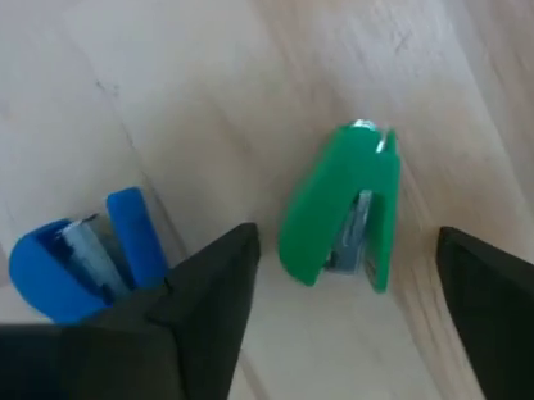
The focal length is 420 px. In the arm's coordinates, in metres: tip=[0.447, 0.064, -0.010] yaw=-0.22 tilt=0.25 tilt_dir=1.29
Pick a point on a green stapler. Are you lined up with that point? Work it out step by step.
Green stapler: at (344, 207)
Spot straight below the gripper: (351, 243)
Gap right in the picture ≈ -0.004 m
Gap up in the picture ≈ 0.013 m
Picture right, in the arm's axes = (cos(yaw), sin(yaw)) = (cos(-0.22), sin(-0.22)) = (0.976, -0.218)
Picture up, in the arm's axes = (-sin(yaw), cos(yaw)) = (0.218, 0.976)
Move = gap right × picture right + gap up × picture up = -0.004 × (0.976, -0.218) + 0.013 × (0.218, 0.976) = (-0.001, 0.014) m
New position = tip + move = (0.447, 0.064) + (-0.001, 0.014) = (0.446, 0.078) m
Length of the move = √((-0.001)² + 0.014²) = 0.014 m
Lined up (within 0.02 m)? 0.014 < 0.02, so yes
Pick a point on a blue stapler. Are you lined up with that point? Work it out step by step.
Blue stapler: at (84, 257)
Spot straight below the gripper: (351, 243)
Gap right in the picture ≈ -0.061 m
Gap up in the picture ≈ 0.002 m
Picture right, in the arm's axes = (cos(yaw), sin(yaw)) = (cos(-0.22), sin(-0.22)) = (0.976, -0.218)
Picture up, in the arm's axes = (-sin(yaw), cos(yaw)) = (0.218, 0.976)
Move = gap right × picture right + gap up × picture up = -0.061 × (0.976, -0.218) + 0.002 × (0.218, 0.976) = (-0.059, 0.015) m
New position = tip + move = (0.447, 0.064) + (-0.059, 0.015) = (0.388, 0.079) m
Length of the move = √((-0.059)² + 0.015²) = 0.061 m
Lined up (within 0.02 m)? 0.061 ≥ 0.02, so no
